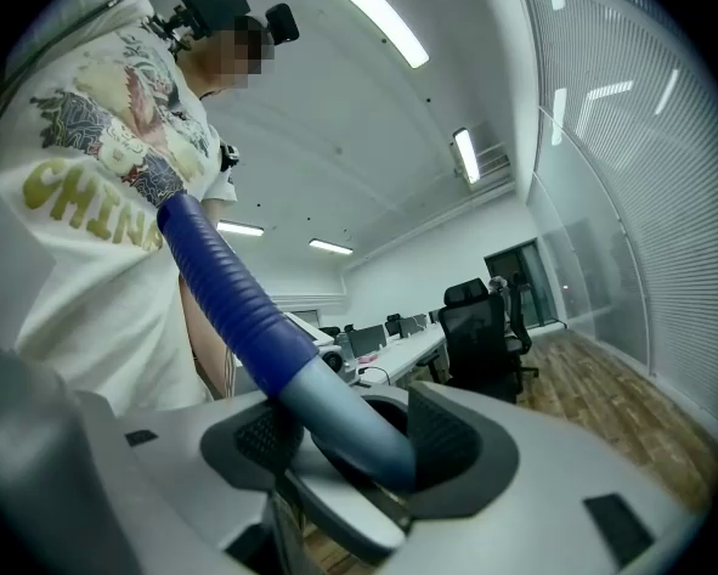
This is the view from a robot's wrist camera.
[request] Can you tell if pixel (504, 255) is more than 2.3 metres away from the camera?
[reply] Yes.
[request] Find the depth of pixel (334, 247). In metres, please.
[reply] 4.192 metres.
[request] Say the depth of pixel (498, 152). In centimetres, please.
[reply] 259.5 centimetres.
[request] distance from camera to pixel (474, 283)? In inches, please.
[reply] 55.3 inches.
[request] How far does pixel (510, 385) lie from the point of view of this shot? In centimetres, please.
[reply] 93.7 centimetres.
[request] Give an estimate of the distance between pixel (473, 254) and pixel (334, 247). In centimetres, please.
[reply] 318.3 centimetres.
